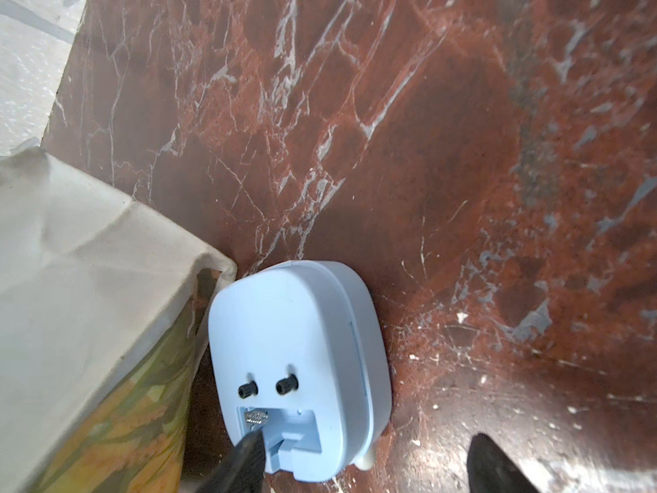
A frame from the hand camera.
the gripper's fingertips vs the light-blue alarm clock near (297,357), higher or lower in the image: lower
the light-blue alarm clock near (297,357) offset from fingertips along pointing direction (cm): 3.6
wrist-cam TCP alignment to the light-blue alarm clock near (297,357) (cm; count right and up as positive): (-2.8, 0.1)
